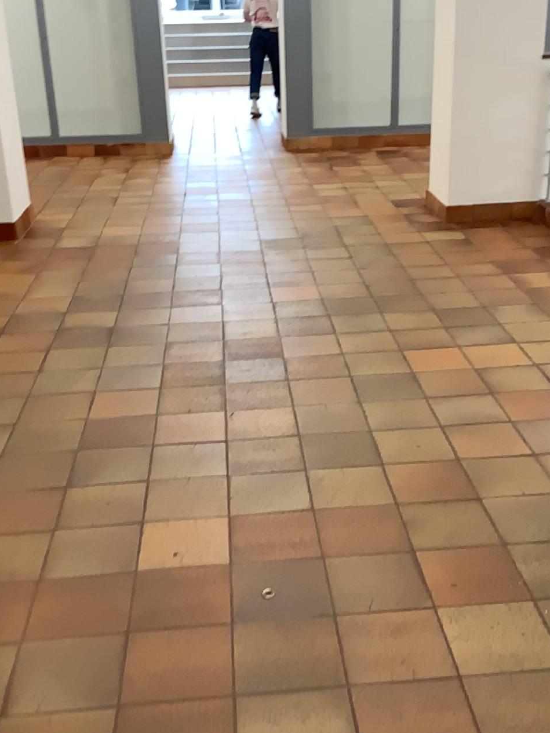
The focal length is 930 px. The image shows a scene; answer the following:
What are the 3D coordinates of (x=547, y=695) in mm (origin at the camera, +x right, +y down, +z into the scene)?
(595, 717, 2016)

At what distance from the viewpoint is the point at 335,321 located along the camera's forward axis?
4273 mm

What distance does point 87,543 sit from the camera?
8.67 ft

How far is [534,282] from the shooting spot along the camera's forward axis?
15.3 feet

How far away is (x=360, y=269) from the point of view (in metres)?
4.96

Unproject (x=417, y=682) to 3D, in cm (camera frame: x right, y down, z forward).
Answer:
(32, 71, 208)

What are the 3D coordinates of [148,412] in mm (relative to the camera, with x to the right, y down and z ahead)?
(-466, 170, 3431)

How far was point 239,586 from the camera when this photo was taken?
7.98ft

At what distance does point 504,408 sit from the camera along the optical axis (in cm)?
336

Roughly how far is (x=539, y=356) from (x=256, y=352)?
118 cm

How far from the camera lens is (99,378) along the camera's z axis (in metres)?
3.76

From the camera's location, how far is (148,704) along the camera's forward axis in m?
2.05

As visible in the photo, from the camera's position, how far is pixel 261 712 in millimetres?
2015

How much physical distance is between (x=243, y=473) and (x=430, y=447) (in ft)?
2.11
